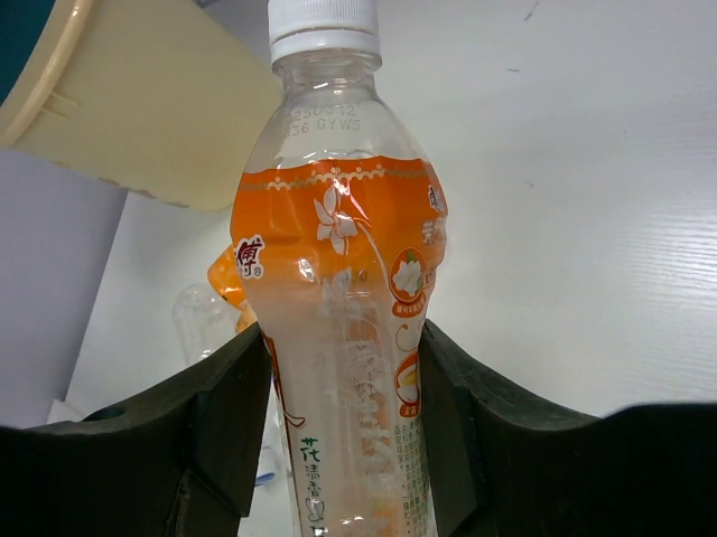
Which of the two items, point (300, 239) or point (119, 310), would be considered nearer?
point (300, 239)

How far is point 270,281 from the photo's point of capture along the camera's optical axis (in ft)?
0.356

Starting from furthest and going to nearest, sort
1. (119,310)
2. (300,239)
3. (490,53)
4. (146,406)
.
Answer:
(119,310)
(490,53)
(300,239)
(146,406)

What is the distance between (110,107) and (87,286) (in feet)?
1.527

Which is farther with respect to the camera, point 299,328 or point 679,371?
point 679,371

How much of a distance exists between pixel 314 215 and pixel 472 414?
0.057 metres

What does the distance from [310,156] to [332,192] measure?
0.036 feet

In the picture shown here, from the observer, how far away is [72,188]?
704 millimetres

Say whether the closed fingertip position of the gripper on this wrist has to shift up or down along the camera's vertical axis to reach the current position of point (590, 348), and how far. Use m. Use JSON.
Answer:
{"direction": "down", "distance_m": 0.030}

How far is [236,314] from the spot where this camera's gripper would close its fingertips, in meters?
0.366

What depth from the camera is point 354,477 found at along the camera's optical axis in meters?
0.118

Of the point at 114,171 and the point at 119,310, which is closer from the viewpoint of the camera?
the point at 114,171

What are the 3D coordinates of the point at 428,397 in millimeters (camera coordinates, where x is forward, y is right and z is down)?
(83, 13, 24)

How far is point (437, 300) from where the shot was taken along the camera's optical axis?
0.352 m

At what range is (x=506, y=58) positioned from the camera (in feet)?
1.214

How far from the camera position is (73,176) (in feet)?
2.302

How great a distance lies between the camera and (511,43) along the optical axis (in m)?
0.372

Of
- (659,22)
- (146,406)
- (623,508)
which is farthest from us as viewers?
(659,22)

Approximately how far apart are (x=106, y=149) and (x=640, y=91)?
445mm

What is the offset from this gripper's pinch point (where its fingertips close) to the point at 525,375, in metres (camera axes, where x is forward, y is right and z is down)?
(0.150, 0.117, 0.051)

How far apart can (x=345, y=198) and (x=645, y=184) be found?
0.264m

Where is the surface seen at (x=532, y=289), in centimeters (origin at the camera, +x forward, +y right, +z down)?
(31.0, 12.1, 1.2)

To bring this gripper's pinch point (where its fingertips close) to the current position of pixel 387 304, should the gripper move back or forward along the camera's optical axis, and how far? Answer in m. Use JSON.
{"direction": "back", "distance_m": 0.040}

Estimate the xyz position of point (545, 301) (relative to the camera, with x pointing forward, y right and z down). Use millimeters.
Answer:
(303, 127, 20)

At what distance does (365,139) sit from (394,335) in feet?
0.161

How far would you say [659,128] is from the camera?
288 millimetres

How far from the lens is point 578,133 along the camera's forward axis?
0.319 meters
